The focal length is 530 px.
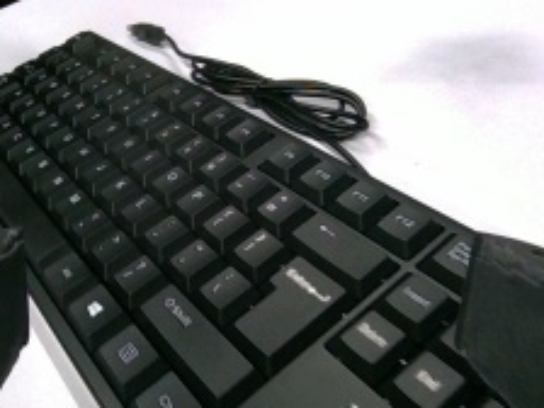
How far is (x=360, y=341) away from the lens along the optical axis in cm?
15.8

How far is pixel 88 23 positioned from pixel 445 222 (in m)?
0.347

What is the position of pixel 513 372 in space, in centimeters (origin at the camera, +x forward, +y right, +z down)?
(8.6, 3.6, 2.6)

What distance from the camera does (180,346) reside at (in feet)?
0.538

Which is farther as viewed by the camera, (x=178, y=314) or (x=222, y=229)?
(x=222, y=229)

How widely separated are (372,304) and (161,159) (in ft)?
0.378

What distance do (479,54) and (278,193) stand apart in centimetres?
16.0

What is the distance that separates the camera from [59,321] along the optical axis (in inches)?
7.18

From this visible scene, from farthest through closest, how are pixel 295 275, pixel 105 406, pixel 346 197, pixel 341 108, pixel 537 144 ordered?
1. pixel 341 108
2. pixel 537 144
3. pixel 346 197
4. pixel 295 275
5. pixel 105 406

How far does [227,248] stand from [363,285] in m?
0.051

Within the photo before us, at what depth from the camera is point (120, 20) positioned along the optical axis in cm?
41.2

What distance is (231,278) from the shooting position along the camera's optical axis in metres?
0.180

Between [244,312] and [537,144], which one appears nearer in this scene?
[244,312]

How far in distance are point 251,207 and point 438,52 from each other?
0.543 ft

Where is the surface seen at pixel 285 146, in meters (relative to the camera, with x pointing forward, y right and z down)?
(0.226, 0.005, -0.024)

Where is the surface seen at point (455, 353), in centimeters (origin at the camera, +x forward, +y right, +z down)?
(15.2, 4.9, 4.1)

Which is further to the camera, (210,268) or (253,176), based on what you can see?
(253,176)

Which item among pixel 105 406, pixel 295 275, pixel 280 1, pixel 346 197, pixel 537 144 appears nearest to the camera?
pixel 105 406

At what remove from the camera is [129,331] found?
0.557 ft

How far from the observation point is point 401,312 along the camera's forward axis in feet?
0.533

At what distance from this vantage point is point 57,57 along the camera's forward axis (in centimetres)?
33.0

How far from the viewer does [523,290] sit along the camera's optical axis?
0.084 m

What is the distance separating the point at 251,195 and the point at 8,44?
1.047 ft
